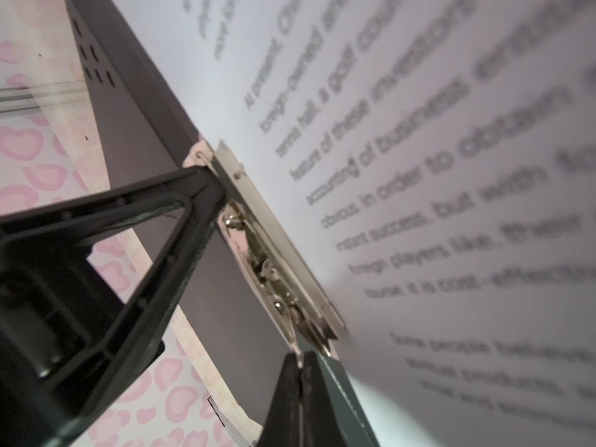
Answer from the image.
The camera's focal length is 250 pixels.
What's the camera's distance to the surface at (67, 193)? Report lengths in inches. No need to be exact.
22 inches
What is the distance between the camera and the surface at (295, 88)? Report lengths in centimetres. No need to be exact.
5 centimetres
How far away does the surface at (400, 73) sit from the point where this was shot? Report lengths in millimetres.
38 millimetres
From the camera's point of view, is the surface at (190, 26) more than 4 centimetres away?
yes
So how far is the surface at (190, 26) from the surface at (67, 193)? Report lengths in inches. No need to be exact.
27 inches
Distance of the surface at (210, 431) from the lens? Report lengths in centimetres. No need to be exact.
62 centimetres
